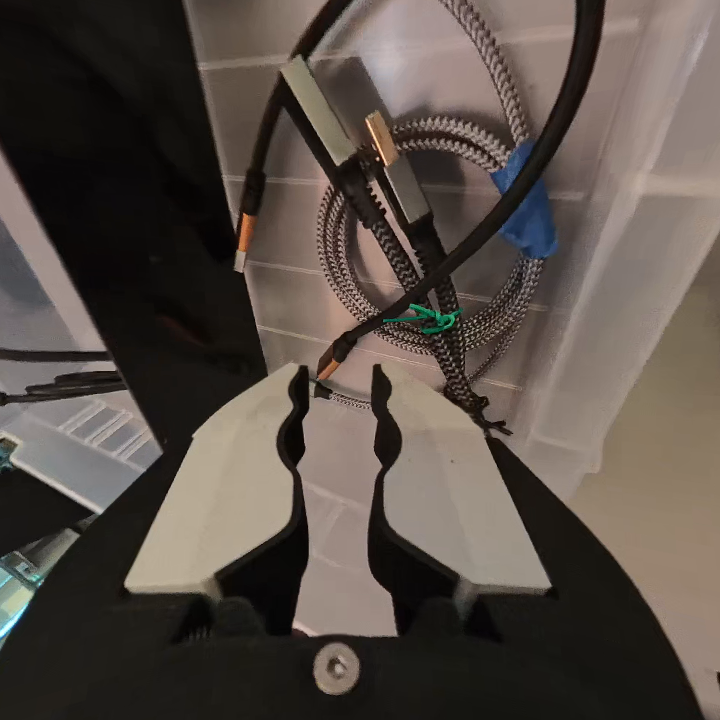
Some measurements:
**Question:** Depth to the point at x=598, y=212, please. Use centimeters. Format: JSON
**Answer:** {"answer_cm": 9.4}

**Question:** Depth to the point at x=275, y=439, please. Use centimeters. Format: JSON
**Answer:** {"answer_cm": 8.9}

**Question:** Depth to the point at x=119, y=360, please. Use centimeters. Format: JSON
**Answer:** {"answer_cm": 13.2}

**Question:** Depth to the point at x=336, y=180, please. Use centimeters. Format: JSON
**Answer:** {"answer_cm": 12.2}

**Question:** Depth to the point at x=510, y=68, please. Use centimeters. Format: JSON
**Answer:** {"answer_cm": 11.0}

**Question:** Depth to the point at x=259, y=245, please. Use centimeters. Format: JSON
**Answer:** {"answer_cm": 17.3}

